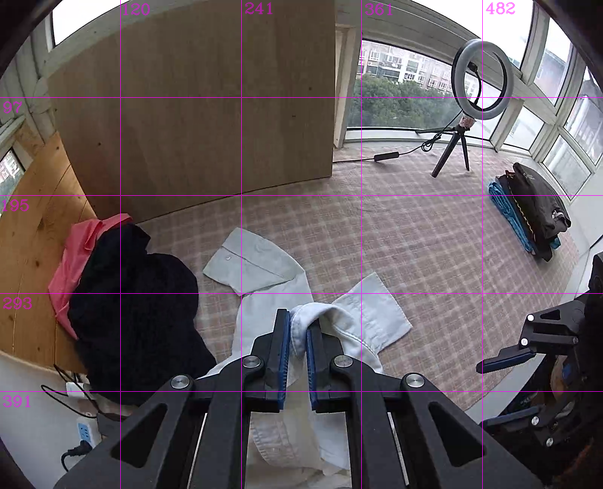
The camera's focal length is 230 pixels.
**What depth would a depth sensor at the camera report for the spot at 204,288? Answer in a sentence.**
The spot at 204,288 has a depth from the camera of 35.6 cm.

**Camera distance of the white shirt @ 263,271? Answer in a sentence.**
The z-distance from the camera to the white shirt @ 263,271 is 36.7 cm.

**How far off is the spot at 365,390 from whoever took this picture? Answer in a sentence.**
The camera sees the spot at 365,390 at a depth of 6.3 cm.

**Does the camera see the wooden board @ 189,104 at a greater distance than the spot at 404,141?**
No

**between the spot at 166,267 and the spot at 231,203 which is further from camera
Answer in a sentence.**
In terms of distance to the camera, between the spot at 166,267 and the spot at 231,203 the larger belongs to the spot at 231,203.

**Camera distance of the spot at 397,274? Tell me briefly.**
The depth of the spot at 397,274 is 38.2 cm.

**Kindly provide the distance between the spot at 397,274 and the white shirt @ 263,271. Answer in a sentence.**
The Euclidean distance from the spot at 397,274 to the white shirt @ 263,271 measures 22.9 cm.

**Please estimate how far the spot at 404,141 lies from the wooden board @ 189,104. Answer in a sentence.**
The spot at 404,141 and the wooden board @ 189,104 sit about 62.0 cm from each other.

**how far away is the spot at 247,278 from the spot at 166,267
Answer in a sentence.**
The distance separating the spot at 166,267 and the spot at 247,278 is roughly 14.2 cm.

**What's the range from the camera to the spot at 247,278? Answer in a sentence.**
The range from the camera to the spot at 247,278 is 36.0 cm.

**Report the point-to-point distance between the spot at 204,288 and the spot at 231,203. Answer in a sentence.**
The estimated distance from the spot at 231,203 to the spot at 204,288 is 18.6 cm.

